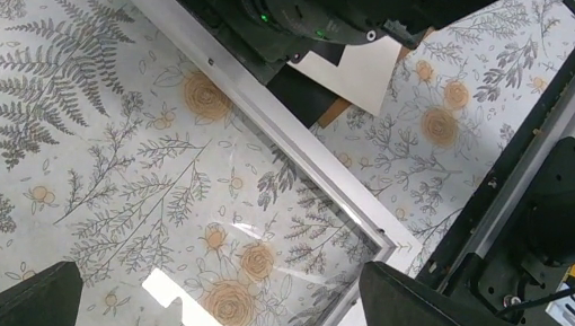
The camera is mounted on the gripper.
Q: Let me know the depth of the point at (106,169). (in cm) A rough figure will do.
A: about 35 cm
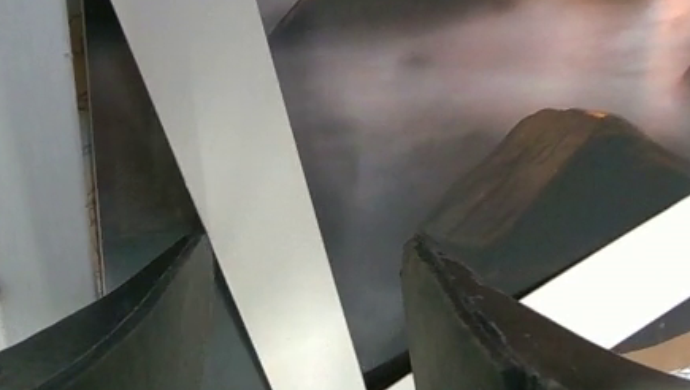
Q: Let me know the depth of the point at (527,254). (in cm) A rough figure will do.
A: about 22 cm
